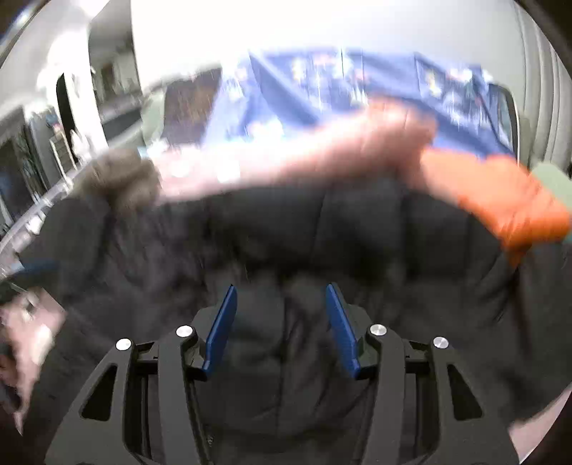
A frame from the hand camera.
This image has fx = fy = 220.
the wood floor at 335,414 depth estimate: Wood floor not found
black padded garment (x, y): 322,233
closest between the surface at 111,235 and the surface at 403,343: The surface at 403,343
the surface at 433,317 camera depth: 12 cm
